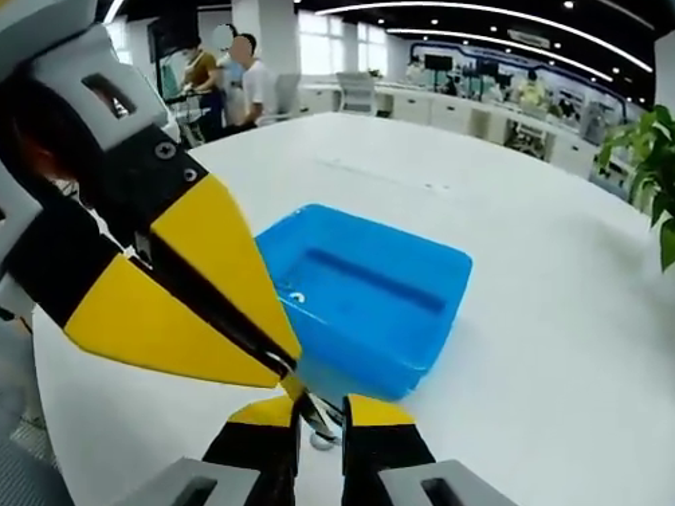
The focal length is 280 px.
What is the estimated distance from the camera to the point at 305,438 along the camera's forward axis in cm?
15.2

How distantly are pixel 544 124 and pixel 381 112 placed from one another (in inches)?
63.19

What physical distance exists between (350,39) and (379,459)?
582.8 centimetres

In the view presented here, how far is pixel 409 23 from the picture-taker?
4.054 metres

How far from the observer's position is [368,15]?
12.952ft

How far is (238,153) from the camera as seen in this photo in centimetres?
63.2

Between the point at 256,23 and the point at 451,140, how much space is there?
11.706 feet

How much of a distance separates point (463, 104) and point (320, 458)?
2554 mm

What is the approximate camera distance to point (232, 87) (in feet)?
6.253

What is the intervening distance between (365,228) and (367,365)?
132mm

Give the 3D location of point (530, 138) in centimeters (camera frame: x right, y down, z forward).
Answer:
(285.8, -166.2, 321.3)

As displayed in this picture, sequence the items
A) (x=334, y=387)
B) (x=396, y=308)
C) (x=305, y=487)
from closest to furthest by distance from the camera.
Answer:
(x=305, y=487)
(x=334, y=387)
(x=396, y=308)

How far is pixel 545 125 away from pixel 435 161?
228.6 centimetres

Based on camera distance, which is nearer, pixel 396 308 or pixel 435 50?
pixel 396 308

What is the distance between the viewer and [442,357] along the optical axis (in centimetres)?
20.1

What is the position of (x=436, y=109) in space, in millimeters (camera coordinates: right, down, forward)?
(881, -1246, 2145)

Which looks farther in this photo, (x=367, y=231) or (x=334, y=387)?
(x=367, y=231)

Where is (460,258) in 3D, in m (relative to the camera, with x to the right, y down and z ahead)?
(0.101, 0.004, 0.216)

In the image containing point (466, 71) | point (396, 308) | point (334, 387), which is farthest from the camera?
point (466, 71)

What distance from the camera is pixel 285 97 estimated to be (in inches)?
75.48

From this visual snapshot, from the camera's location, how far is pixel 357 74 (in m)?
2.361

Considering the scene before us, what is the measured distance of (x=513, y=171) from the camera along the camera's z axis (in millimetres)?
574

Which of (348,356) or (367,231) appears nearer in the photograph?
(348,356)
